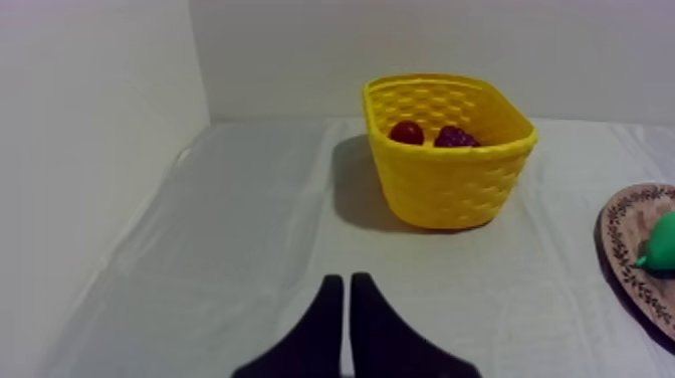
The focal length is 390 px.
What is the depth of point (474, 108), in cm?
53.1
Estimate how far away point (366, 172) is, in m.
0.532
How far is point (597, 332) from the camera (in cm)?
27.4
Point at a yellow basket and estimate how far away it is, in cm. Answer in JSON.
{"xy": [446, 179], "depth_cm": 37.1}
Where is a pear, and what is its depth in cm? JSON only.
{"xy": [660, 242], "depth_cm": 30.5}
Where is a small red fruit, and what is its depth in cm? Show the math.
Pixel: (407, 132)
Edges: (390, 130), (423, 133)
Span in the image = √((423 - 390)² + (133 - 130)²) = 33 px
Actual span ≈ 4.8 cm
Depth = focal length × actual span / span in the image = 390 × 4.8 / 33 = 56.7 cm
